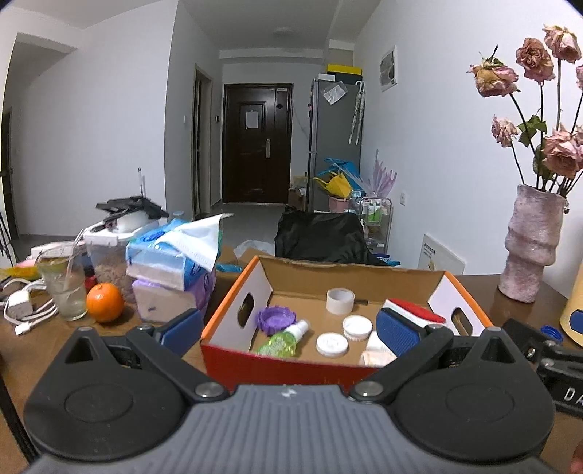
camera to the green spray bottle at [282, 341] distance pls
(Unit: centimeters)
30.8 centimeters
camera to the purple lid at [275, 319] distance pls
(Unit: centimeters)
37.0 centimeters
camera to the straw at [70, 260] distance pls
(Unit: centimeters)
33.0 centimeters
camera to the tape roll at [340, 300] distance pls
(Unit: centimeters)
43.9 centimeters
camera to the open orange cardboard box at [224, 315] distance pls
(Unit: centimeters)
29.0 centimeters
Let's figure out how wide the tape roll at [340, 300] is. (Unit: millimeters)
44 millimeters
